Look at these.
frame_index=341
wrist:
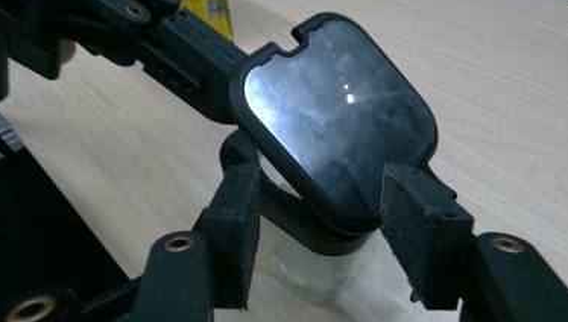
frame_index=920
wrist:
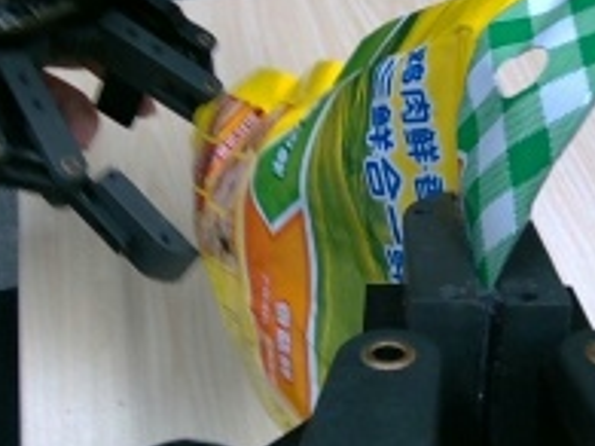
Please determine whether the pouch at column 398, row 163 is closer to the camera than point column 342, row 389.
no
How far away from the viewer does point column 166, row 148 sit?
0.394 m
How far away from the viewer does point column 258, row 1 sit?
0.462 m
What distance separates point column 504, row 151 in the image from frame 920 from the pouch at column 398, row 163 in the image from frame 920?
0.037 m
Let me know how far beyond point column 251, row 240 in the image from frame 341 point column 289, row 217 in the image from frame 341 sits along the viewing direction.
0.055 m
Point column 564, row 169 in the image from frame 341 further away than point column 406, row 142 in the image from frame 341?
yes
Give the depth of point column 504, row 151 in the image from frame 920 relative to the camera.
0.080 m
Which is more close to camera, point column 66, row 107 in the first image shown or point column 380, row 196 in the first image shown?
point column 380, row 196 in the first image shown
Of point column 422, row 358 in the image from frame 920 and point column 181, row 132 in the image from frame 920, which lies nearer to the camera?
point column 422, row 358 in the image from frame 920
